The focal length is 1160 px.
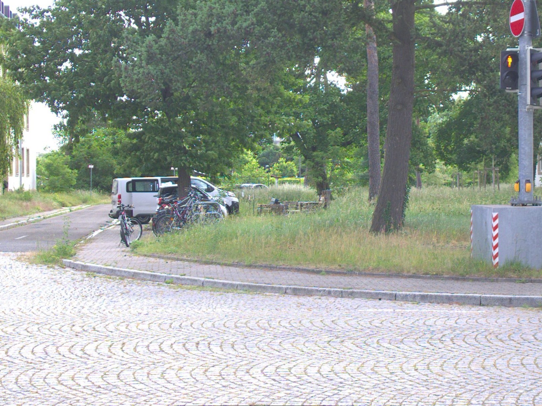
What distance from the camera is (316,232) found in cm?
2489

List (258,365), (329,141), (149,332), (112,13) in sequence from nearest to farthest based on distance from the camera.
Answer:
(258,365) < (149,332) < (112,13) < (329,141)

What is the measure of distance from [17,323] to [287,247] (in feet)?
34.4

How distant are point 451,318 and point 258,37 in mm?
8669

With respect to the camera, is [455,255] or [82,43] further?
[82,43]

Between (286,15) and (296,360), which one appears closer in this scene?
(296,360)

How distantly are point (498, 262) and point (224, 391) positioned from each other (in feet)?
31.6

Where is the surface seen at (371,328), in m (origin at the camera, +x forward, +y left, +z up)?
(12.03, -1.04, -1.29)

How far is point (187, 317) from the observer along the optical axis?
13.0 meters

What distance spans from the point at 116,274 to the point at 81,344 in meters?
9.73

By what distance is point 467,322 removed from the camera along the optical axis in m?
12.6

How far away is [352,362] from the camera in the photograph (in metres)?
9.82

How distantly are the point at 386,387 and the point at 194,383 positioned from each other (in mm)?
1440

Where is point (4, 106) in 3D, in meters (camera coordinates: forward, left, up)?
(46.48, 10.71, 3.84)

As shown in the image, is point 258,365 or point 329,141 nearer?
point 258,365

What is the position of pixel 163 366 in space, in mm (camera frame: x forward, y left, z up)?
(9553, 886, -1341)

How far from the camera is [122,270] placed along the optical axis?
20202 mm

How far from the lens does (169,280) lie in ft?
62.3

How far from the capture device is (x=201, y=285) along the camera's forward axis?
60.0 feet

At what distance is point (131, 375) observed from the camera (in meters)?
9.17

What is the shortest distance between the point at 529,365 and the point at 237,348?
2.64 meters

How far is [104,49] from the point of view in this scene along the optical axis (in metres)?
35.5

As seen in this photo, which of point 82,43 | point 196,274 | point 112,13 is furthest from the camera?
point 82,43
